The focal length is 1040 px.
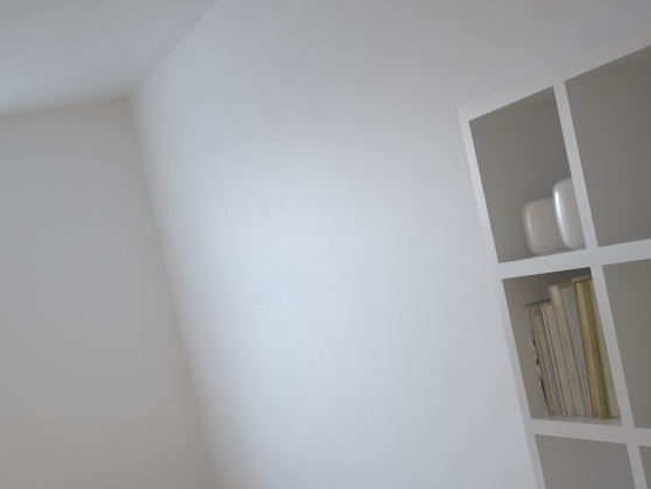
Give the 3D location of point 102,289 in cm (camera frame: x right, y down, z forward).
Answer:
(-145, 29, 672)

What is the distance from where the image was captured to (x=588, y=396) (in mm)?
2547

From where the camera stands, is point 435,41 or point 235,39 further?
point 235,39

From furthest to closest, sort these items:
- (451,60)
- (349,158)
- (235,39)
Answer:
(235,39) → (349,158) → (451,60)

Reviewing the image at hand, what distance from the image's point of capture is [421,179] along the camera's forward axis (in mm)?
3662

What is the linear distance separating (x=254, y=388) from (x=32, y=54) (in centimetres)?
210

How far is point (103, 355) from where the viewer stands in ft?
21.9

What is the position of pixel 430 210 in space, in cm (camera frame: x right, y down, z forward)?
(36, -11, 364)

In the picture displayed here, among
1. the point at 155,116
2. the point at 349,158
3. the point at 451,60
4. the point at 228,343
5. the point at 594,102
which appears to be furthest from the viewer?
the point at 155,116

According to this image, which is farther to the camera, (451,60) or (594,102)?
(451,60)

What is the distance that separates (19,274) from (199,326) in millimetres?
1193

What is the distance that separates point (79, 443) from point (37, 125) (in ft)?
6.74

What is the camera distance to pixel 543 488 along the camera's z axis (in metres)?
2.68

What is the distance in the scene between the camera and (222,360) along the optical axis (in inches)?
242

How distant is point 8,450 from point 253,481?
1588 mm

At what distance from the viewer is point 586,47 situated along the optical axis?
2.78 meters

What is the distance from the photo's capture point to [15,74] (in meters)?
5.58

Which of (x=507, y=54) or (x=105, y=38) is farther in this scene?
(x=105, y=38)

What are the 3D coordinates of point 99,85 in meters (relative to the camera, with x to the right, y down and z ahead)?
(-1.36, -0.95, 6.31)

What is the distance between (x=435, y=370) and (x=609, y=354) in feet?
4.94

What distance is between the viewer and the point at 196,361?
21.9ft

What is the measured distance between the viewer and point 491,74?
3.18 m

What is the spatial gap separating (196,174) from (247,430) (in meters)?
1.50
